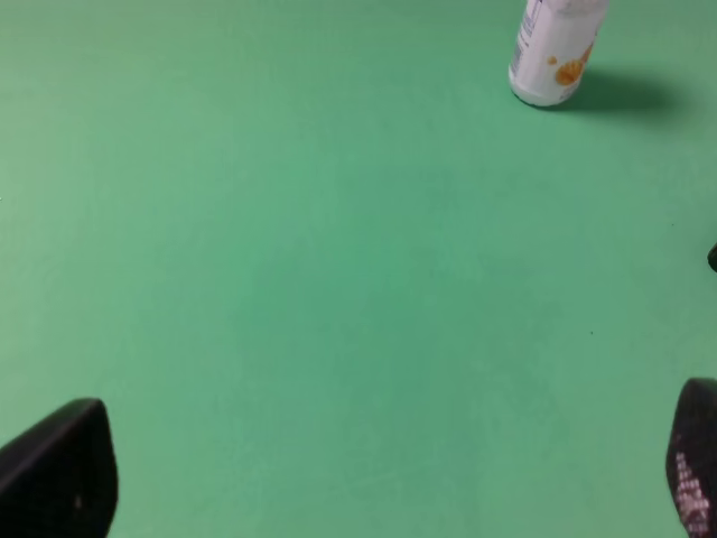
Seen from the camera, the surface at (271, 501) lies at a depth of 309 millimeters.
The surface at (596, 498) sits 317 millimeters from the camera.
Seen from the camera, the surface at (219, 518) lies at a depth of 304 millimeters.
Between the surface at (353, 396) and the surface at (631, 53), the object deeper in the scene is the surface at (631, 53).
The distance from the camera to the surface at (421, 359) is 357 millimeters.
